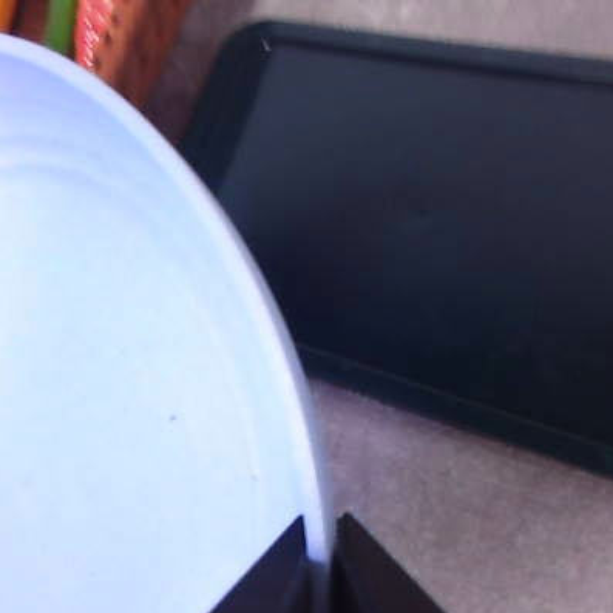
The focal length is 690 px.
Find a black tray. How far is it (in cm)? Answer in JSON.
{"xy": [516, 246], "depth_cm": 28.7}
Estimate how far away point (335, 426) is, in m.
0.30
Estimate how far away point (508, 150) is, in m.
0.30
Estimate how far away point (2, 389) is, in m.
0.18
